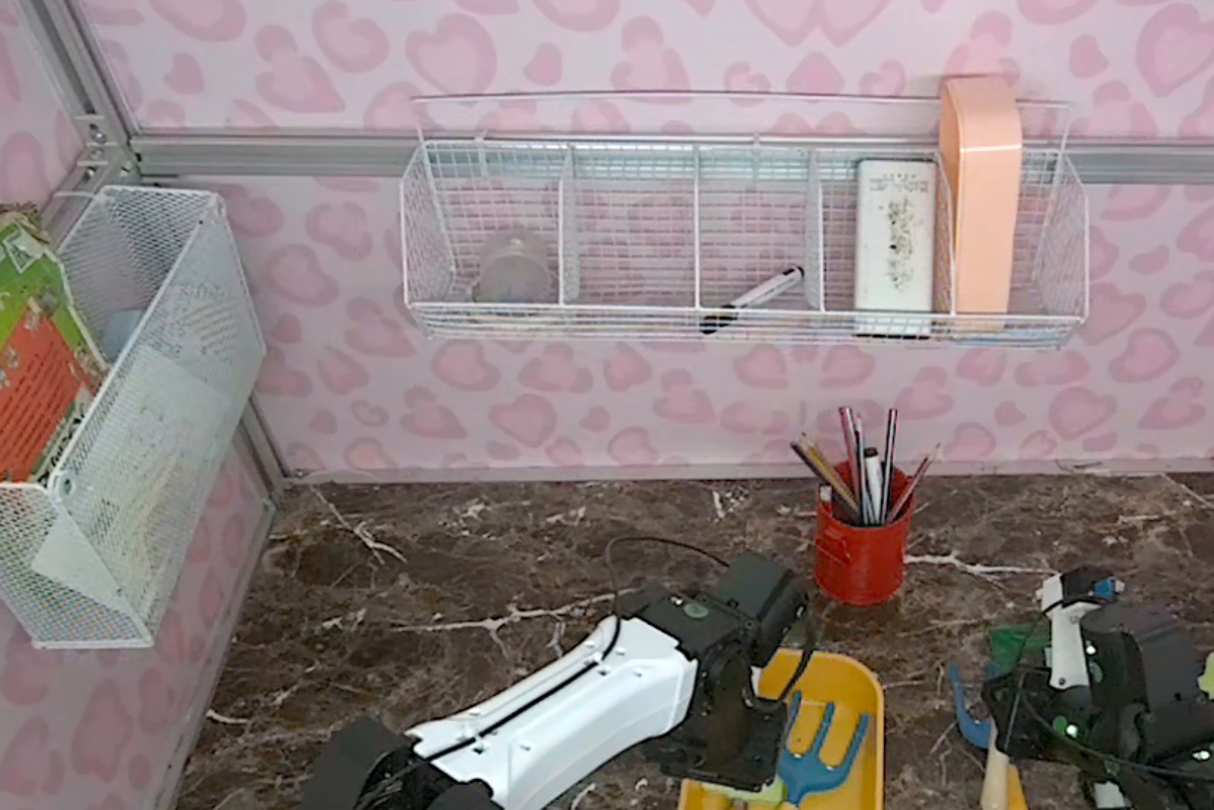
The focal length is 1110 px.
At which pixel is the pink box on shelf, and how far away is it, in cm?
(979, 111), 83.6 cm
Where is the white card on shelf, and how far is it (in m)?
(897, 202), 0.937 m
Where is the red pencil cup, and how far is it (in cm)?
(859, 541), 107.1 cm
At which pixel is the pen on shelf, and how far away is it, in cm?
(789, 279), 100.7 cm
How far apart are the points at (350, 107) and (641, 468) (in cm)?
47.4
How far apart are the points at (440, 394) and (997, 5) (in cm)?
66.7
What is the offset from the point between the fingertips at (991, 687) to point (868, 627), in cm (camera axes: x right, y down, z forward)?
-8.0, -3.9, 18.9
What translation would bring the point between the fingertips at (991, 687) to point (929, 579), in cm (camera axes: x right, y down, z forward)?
-1.3, -8.6, 23.0
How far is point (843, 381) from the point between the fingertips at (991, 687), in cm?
41.2
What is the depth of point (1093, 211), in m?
1.028
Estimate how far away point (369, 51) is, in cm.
91.6
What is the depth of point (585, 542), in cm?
118.4
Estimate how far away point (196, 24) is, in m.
0.897
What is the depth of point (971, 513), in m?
1.201
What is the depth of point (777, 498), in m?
1.213
